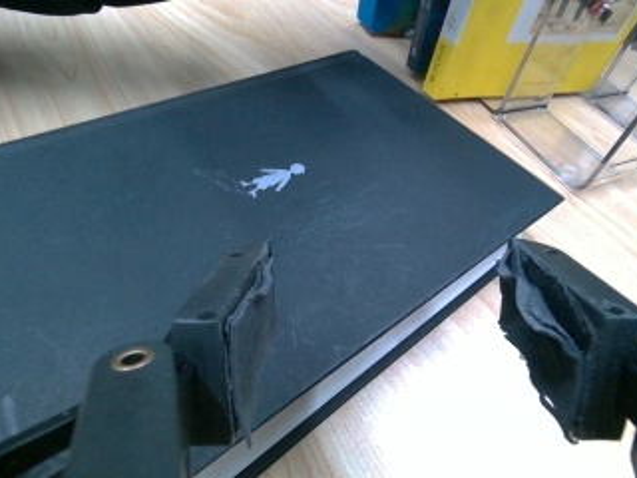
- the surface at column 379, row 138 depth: 200mm
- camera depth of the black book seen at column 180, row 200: 162mm
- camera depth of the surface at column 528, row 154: 268mm
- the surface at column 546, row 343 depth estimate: 74mm
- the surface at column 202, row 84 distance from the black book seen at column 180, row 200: 143mm
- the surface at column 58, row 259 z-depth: 141mm
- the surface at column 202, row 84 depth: 277mm
